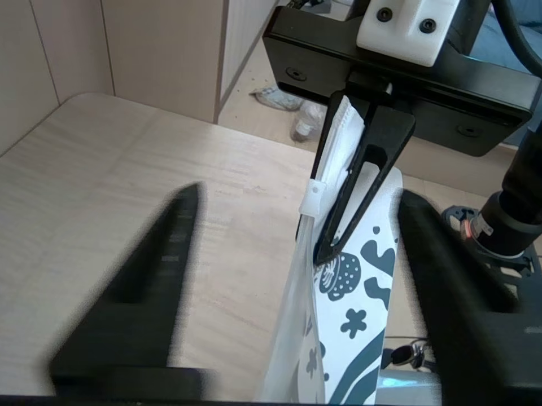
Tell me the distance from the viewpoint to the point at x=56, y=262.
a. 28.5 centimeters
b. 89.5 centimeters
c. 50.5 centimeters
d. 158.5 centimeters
a.

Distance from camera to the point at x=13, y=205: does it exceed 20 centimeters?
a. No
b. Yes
b.

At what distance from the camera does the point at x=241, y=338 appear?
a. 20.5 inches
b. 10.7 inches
b.

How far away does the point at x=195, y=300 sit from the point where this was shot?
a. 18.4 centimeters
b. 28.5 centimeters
b.

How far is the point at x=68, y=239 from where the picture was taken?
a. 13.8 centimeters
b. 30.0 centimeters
b.

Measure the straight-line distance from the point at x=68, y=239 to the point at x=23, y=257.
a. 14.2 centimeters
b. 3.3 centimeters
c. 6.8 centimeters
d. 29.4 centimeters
b.

